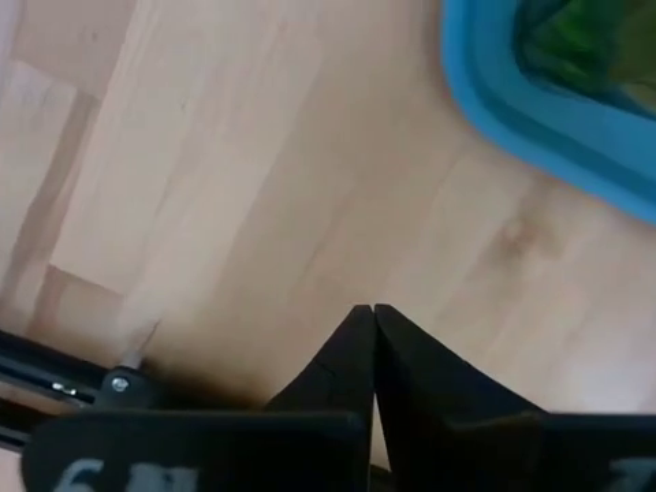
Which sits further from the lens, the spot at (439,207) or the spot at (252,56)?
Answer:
The more distant is the spot at (439,207).
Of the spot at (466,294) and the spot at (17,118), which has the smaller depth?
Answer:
Looks like the spot at (17,118).
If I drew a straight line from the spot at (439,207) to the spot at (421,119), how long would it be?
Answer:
5.3 cm
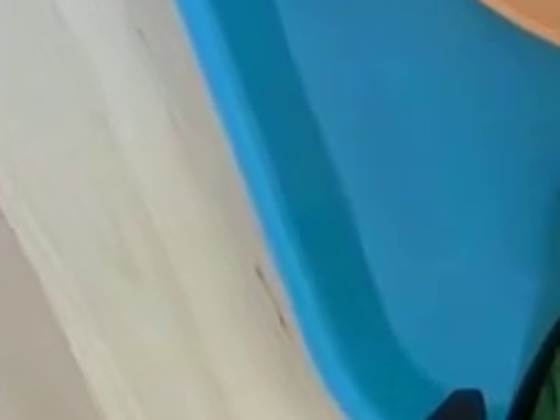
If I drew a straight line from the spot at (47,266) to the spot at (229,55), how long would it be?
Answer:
10.2 cm
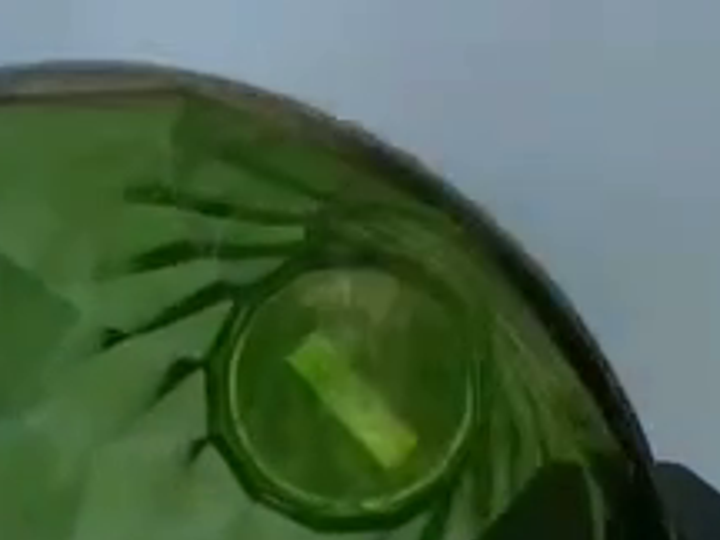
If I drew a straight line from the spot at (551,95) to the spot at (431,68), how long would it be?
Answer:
2.8 cm
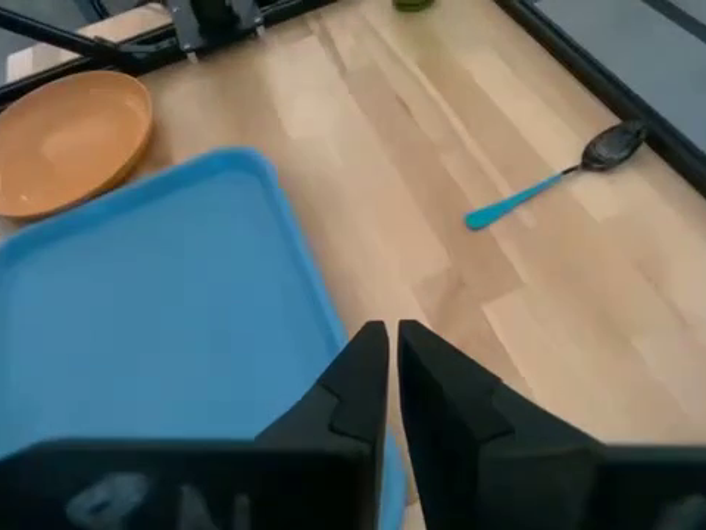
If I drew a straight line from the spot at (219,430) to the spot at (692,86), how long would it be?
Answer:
190.1 cm
